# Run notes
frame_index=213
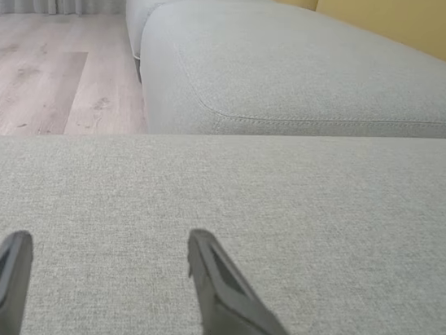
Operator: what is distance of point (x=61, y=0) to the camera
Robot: approximately 3.28 metres
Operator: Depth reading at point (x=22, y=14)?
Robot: approximately 3.13 metres
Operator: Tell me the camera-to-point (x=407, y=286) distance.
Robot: approximately 0.23 metres
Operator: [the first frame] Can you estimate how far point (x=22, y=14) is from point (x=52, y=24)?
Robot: approximately 0.55 metres
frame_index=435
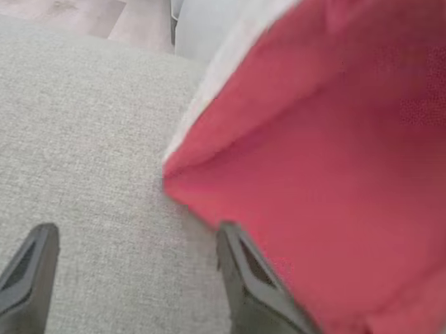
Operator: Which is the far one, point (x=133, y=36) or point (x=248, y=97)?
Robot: point (x=133, y=36)
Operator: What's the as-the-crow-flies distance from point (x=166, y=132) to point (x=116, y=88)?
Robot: approximately 0.07 metres
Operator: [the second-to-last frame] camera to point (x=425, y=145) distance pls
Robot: approximately 0.45 metres
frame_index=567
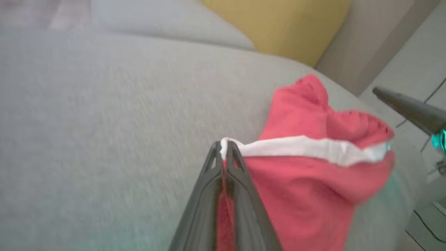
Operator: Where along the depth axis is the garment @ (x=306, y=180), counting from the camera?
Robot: approximately 0.14 metres
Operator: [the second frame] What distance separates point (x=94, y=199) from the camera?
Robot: approximately 0.19 metres
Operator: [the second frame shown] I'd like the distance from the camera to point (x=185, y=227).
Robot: approximately 0.20 metres
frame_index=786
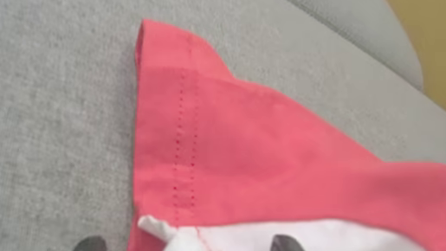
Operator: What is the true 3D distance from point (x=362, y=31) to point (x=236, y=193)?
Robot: approximately 0.58 metres
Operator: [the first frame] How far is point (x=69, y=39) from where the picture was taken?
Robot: approximately 2.44 metres
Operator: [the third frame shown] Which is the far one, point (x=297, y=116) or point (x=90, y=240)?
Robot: point (x=297, y=116)
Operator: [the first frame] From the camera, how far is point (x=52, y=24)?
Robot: approximately 2.84 metres
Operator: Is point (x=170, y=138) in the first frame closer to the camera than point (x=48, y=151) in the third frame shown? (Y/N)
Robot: N
